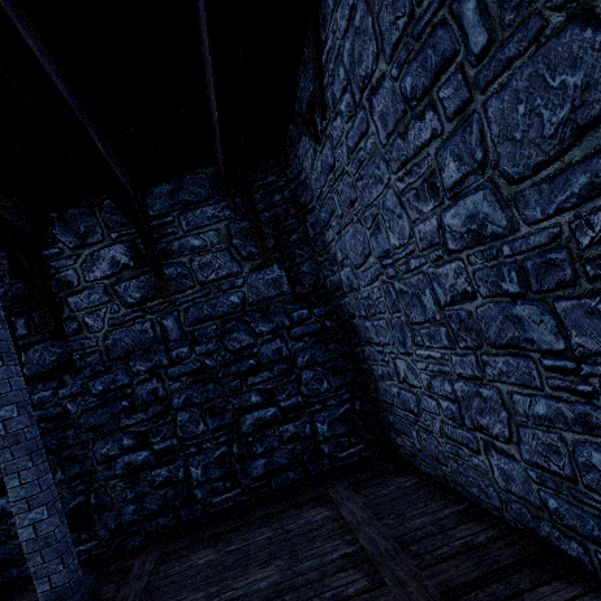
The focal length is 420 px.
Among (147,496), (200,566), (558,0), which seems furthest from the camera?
(147,496)

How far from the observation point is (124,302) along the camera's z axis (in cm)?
732

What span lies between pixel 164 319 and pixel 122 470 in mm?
2622

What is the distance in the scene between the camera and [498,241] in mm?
3079

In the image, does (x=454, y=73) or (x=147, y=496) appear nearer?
(x=454, y=73)

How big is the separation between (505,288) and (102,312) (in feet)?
21.3

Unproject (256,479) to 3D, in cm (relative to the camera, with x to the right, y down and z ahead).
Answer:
(-73, 300, 668)

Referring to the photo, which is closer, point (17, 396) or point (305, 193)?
point (17, 396)

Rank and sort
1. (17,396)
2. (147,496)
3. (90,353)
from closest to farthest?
(17,396) < (147,496) < (90,353)

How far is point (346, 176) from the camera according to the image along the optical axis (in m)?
5.57

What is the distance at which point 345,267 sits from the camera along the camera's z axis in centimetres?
675

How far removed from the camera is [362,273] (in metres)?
6.07

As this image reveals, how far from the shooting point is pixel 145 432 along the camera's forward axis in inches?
262

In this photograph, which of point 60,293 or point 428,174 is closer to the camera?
point 428,174

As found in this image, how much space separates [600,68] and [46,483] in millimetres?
6033

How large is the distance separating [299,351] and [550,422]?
14.9ft

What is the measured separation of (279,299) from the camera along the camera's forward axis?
25.2 feet

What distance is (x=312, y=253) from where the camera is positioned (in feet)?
25.7

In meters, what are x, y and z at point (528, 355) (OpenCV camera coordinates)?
(1.66, 0.42, 3.09)

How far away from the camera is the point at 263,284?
770cm

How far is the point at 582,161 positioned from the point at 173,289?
6.41m

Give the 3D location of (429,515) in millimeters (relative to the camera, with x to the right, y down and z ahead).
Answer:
(1466, 2460, 4602)

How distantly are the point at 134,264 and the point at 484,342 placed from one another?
6046mm
